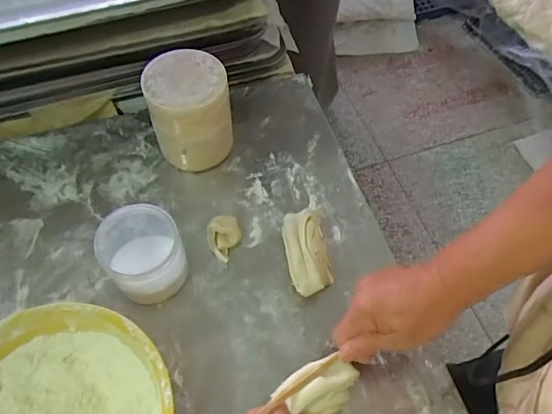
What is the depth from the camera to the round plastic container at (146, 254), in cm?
51.6
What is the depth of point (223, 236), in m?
0.547
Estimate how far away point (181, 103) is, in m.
0.555
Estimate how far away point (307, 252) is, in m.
0.521
